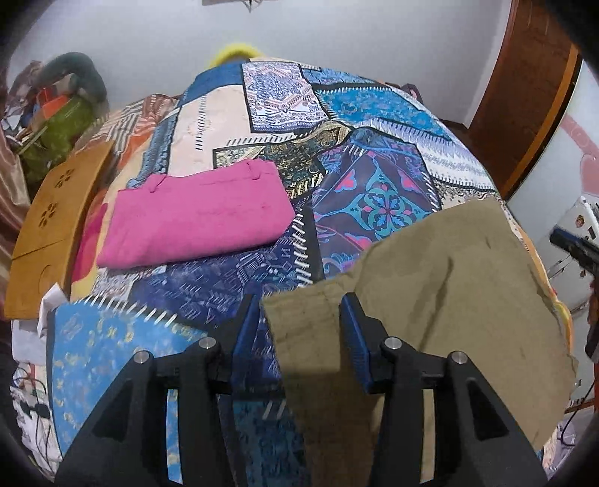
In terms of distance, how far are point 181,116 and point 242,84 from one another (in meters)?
0.168

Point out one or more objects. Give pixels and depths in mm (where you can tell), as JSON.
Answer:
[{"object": "patterned bedspread", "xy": [374, 180], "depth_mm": 273}, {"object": "wooden board", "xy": [56, 221]}, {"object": "green bag", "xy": [63, 127]}]

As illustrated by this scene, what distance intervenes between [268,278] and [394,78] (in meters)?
1.792

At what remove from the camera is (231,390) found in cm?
6.1

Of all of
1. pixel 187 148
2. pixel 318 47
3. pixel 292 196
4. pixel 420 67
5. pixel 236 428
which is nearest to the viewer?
pixel 236 428

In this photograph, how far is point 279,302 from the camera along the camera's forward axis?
0.432 ft

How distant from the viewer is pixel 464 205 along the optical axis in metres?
0.254

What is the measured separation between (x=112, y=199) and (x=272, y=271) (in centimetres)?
33.9

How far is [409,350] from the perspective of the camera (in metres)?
0.070

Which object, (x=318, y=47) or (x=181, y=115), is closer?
(x=181, y=115)

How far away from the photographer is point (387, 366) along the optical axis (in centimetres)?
6.7

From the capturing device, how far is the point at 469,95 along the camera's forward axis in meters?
1.399

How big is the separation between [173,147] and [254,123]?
0.553 ft

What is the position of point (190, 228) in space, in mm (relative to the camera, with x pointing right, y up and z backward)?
(-125, 14, -239)

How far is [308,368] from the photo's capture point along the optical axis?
0.348 ft

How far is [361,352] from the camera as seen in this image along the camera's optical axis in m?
0.076

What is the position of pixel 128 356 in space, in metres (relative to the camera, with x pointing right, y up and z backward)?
(-0.146, -0.098, -0.136)

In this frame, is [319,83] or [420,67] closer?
[319,83]
